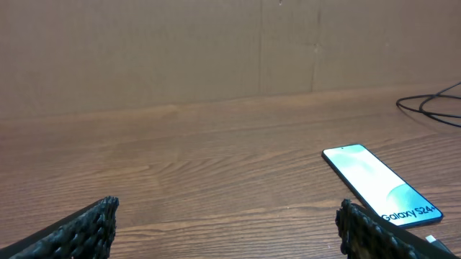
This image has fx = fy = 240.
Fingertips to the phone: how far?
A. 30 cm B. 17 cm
A. 30 cm

